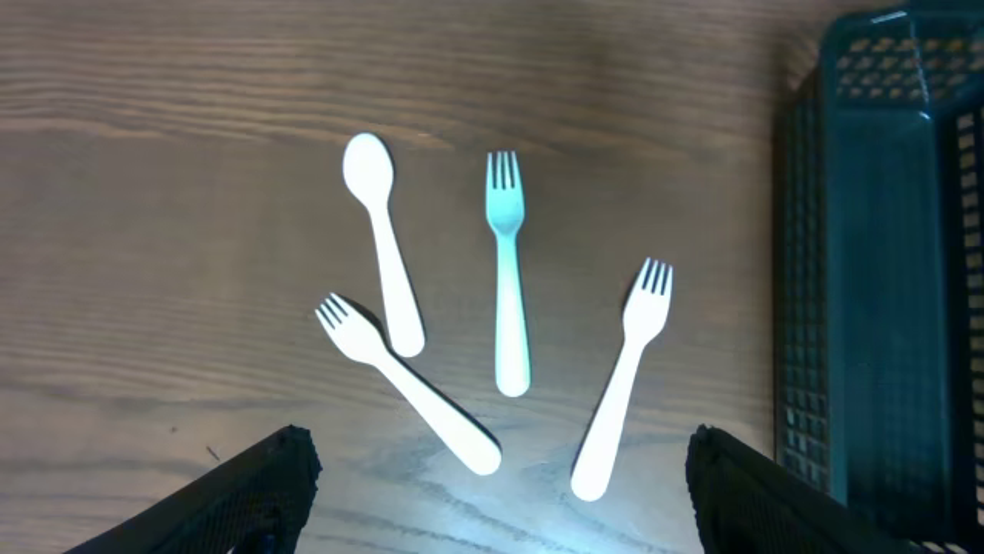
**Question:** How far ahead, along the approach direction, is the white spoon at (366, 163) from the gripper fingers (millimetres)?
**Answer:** 278 mm

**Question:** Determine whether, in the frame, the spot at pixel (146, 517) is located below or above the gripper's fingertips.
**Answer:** below

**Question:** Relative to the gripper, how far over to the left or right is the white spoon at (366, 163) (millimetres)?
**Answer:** 91 mm left

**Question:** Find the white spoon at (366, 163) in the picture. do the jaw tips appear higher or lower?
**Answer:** lower

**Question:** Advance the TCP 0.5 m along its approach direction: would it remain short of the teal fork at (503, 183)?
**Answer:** nope

